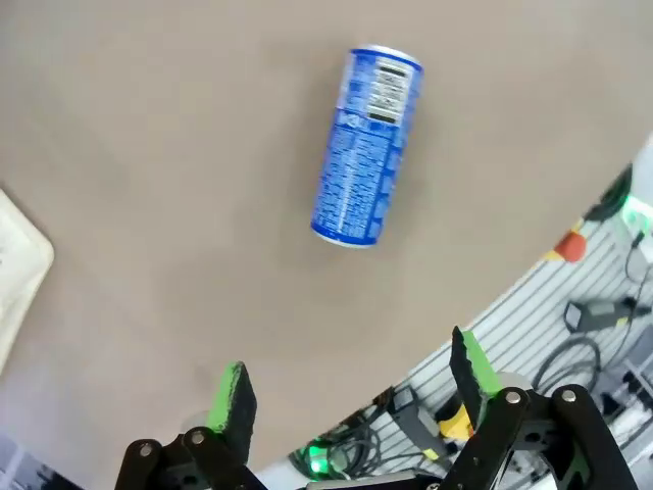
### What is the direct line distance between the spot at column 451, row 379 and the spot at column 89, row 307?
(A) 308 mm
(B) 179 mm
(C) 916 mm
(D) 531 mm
D

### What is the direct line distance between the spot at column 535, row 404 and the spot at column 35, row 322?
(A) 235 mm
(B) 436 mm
B

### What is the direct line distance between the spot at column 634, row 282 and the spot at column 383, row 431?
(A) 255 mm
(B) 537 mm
B

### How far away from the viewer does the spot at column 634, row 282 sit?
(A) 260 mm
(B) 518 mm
B

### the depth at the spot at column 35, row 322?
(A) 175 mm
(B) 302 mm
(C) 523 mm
B

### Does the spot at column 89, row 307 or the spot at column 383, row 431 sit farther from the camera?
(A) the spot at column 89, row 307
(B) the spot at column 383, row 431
B

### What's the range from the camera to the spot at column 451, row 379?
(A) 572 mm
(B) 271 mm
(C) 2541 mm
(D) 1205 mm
A

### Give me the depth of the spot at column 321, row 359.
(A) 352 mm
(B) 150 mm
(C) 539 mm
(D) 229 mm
A

